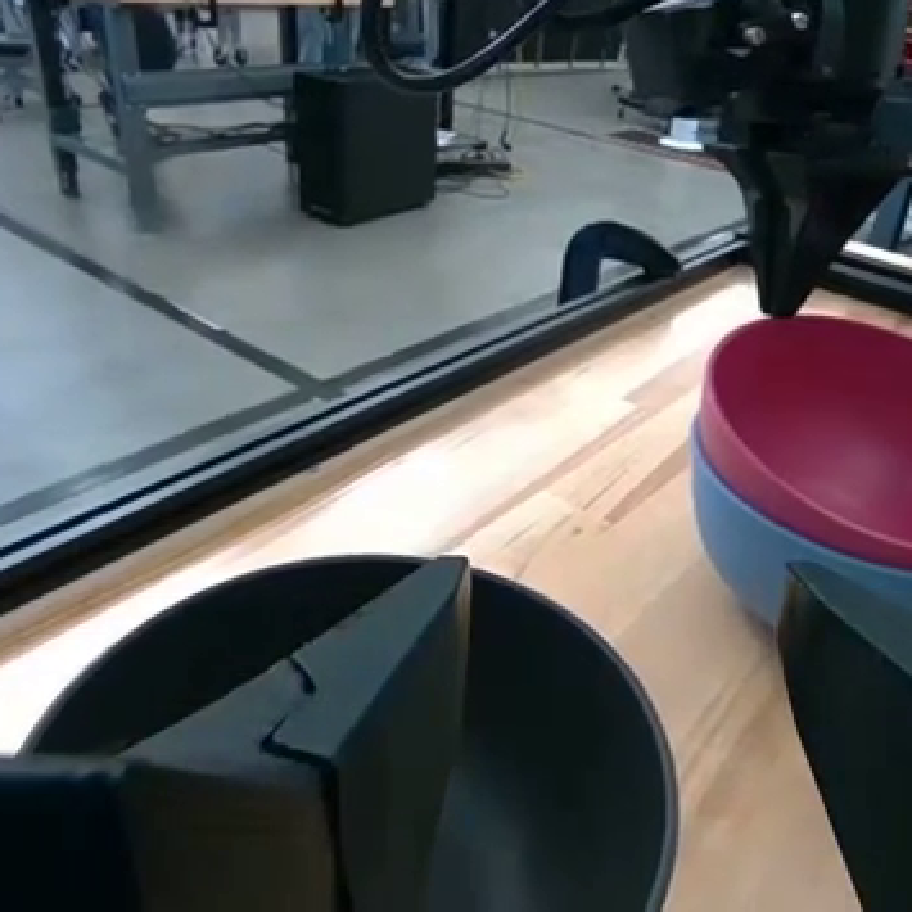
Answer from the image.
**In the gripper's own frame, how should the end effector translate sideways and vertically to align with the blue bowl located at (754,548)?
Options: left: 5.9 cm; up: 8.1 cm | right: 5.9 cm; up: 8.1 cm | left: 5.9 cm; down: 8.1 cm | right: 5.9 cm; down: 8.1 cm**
right: 5.9 cm; down: 8.1 cm

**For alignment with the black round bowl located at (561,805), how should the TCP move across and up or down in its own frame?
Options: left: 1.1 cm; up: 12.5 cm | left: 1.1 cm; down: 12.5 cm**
left: 1.1 cm; down: 12.5 cm

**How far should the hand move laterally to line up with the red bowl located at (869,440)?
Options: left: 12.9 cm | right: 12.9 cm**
right: 12.9 cm

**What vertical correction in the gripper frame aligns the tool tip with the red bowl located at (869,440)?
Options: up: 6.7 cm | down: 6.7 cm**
down: 6.7 cm

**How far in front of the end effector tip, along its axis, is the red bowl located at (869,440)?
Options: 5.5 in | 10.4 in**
10.4 in

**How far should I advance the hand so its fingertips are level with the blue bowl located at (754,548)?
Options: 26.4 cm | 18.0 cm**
18.0 cm

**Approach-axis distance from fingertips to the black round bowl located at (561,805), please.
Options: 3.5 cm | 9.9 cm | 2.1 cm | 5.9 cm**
9.9 cm

